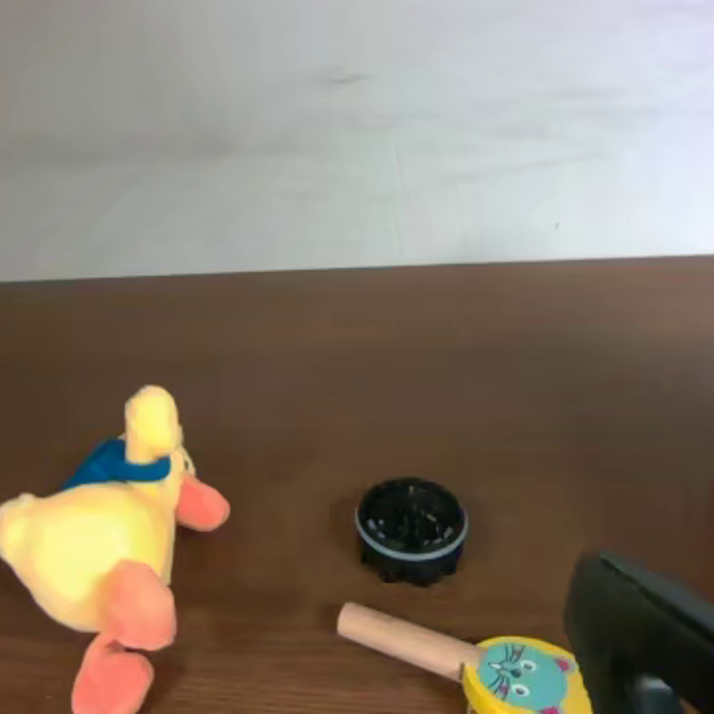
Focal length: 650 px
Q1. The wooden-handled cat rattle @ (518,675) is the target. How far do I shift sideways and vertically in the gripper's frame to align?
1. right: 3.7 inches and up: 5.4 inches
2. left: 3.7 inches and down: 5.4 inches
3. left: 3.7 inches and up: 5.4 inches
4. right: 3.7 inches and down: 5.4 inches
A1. 4

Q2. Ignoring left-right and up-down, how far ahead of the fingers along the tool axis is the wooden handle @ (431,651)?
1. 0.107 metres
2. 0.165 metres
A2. 1

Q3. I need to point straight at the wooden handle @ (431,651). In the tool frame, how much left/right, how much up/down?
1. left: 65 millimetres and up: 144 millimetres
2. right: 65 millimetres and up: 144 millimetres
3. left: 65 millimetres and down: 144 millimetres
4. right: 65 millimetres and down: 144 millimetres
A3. 4

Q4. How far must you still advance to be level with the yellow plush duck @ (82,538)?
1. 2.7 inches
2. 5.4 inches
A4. 2

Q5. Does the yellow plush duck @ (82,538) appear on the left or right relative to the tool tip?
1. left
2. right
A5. 1

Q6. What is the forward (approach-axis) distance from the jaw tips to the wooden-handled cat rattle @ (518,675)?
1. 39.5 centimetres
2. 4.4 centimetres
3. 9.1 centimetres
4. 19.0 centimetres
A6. 3

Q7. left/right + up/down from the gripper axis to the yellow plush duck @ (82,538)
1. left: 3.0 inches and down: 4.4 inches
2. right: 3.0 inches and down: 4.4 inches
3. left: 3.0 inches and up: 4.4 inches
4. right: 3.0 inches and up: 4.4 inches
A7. 1

